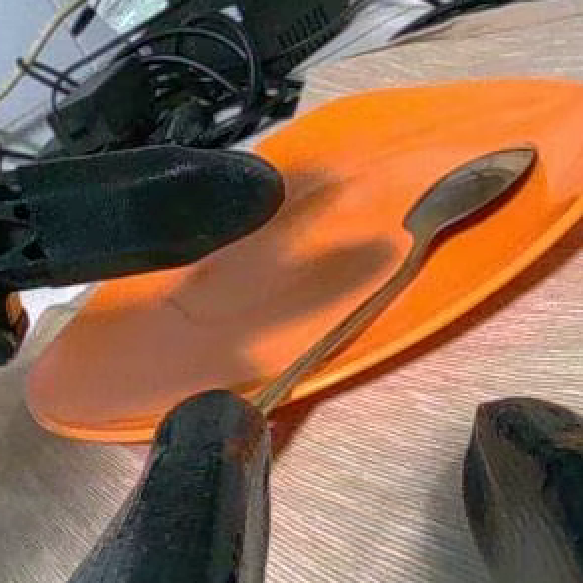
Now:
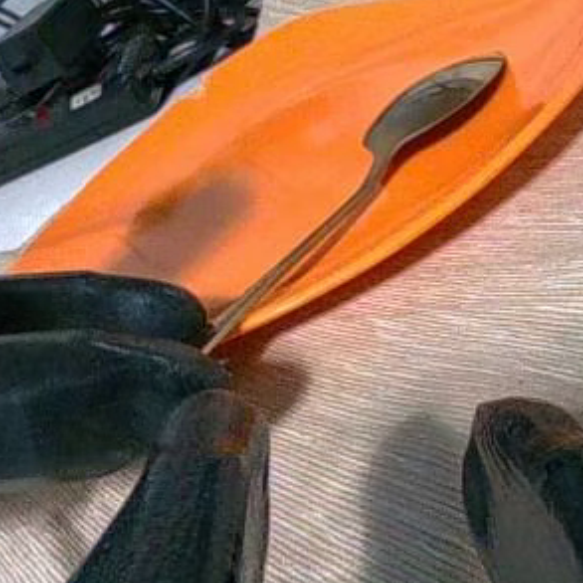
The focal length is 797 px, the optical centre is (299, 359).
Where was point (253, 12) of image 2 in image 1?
[295, 84]
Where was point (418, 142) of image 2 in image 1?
[455, 227]
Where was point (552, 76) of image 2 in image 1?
[579, 172]
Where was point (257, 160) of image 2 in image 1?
[302, 233]
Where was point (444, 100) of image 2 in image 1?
[479, 188]
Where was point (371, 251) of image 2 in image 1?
[413, 331]
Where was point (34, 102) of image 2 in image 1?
hidden
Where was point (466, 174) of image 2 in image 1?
[501, 262]
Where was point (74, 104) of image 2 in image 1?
hidden
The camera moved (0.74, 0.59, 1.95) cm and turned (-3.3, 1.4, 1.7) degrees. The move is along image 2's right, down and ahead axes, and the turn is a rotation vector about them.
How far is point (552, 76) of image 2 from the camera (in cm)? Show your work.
Same point in image 1: (579, 172)
Lens distortion: small
Without the rotation = (579, 172) rotated by (3.3, -1.4, -1.7) degrees = (555, 117)
Parallax in y = 117 - 76 = 41 px
Pixels from centre = 117 - 359 = -242 px
Depth = (focal length × move down - pixels from centre × move ahead) / parallax = (797 × 0.59 - (-242) × 1.95) / 41 = (470.23 - (-471.9)) / 41 = 942.13 / 41 = 23.0 cm
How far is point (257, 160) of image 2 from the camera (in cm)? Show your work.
Same point in image 1: (302, 233)
Lens distortion: small
Without the rotation = (302, 233) rotated by (3.3, -1.4, -1.7) degrees = (278, 186)
Parallax in y = 186 - 160 = 26 px
Pixels from centre = 186 - 359 = -173 px
Depth = (focal length × move down - pixels from centre × move ahead) / parallax = (797 × 0.59 - (-173) × 1.95) / 26 = (470.23 - (-337.35)) / 26 = 807.58 / 26 = 31.1 cm
